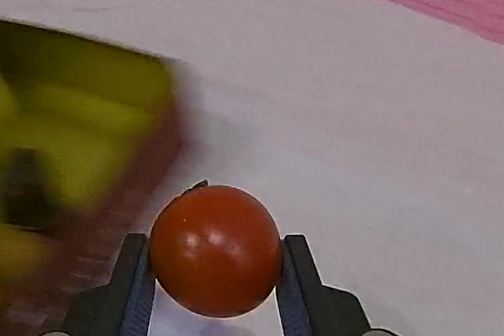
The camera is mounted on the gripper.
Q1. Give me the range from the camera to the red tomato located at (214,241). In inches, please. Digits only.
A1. 4.0

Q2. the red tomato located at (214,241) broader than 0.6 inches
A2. yes

